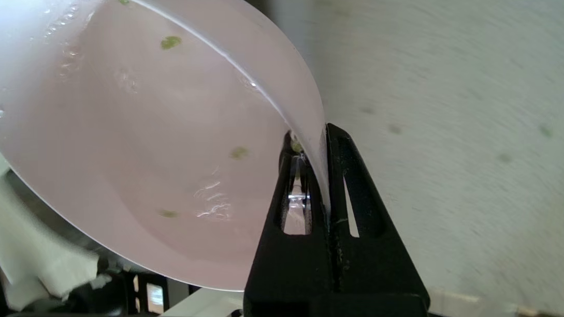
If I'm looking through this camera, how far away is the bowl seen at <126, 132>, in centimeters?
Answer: Approximately 15.4 centimeters.
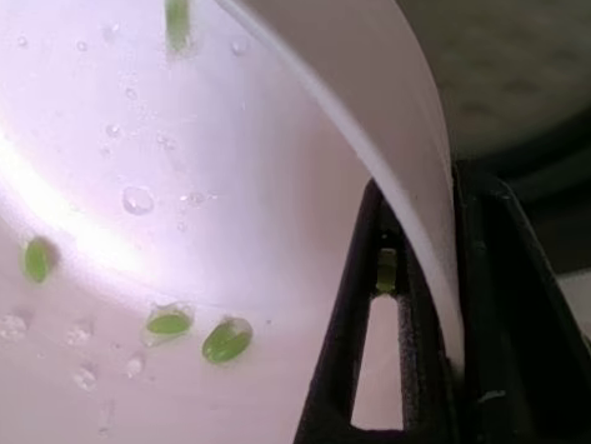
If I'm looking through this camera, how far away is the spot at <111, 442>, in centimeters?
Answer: Approximately 16.4 centimeters.
